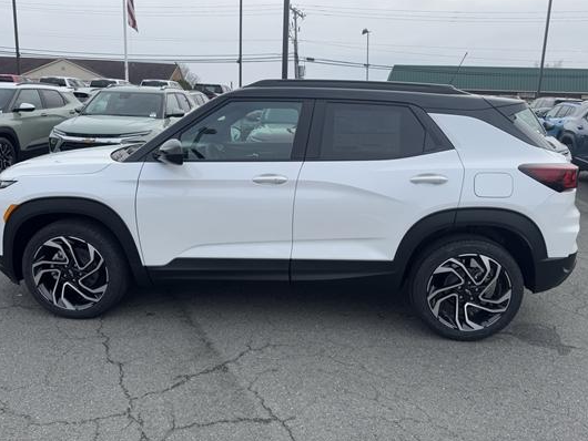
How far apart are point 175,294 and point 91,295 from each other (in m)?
0.78

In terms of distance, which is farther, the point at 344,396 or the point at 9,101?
the point at 9,101

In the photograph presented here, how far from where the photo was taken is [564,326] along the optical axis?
14.4ft

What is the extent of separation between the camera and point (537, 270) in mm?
3969

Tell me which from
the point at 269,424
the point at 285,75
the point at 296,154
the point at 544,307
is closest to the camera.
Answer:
the point at 269,424

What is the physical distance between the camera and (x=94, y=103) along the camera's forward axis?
1062 centimetres

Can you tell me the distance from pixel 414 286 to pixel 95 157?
263 centimetres

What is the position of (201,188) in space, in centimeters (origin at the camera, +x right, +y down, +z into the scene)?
(-66, -22, 396)

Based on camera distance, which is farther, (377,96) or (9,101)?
(9,101)

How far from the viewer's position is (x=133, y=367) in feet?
11.8

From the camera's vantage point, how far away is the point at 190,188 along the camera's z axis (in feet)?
13.0

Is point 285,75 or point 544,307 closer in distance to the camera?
point 544,307

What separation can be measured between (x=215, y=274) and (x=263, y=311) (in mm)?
608

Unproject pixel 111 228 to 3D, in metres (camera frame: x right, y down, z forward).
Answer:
(-1.33, 0.06, 4.08)

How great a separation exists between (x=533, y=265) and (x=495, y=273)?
0.30 meters

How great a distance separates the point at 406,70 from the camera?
42.8m

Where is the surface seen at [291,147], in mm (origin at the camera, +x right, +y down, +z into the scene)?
(-20, -525, 4026)

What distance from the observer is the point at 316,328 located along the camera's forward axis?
13.8 ft

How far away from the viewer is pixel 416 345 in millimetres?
3979

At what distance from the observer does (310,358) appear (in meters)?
3.76

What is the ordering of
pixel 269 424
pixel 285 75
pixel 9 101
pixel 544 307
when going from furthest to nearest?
pixel 285 75 → pixel 9 101 → pixel 544 307 → pixel 269 424

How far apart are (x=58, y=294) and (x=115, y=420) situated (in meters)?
1.56

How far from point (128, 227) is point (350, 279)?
1660 millimetres
